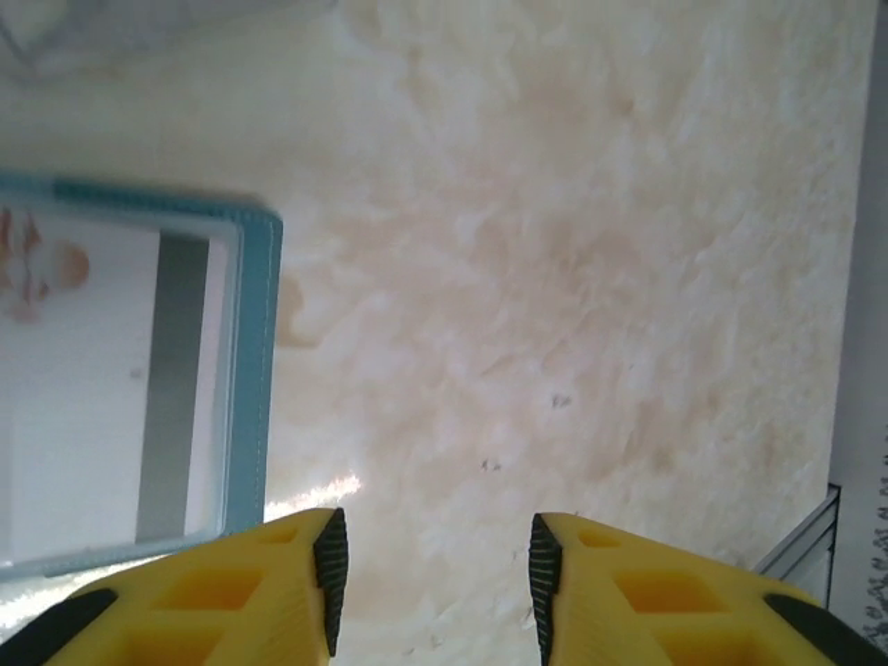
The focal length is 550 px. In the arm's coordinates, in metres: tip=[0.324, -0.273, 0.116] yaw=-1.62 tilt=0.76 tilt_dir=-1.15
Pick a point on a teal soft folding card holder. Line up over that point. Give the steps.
Teal soft folding card holder: pixel (140, 292)
Where the gripper would land: (234, 415)
Offset right in the image: about -0.024 m
Offset up in the image: about 0.039 m
Image right, in the arm's axes = (cos(yaw), sin(yaw)) = (cos(-1.62), sin(-1.62)) = (-0.049, -0.999)
Image up, in the arm's axes = (-sin(yaw), cos(yaw)) = (0.999, -0.049)
Move = offset right * image right + offset up * image up = -0.024 * (-0.049, -0.999) + 0.039 * (0.999, -0.049) = (0.040, 0.022) m
Target = tip + move = (0.324, -0.273) + (0.040, 0.022) = (0.364, -0.251) m
Length of the move = sqrt(0.040^2 + 0.022^2) = 0.046 m
Already lined up (within 0.02 m)? 0.046 >= 0.02, so no
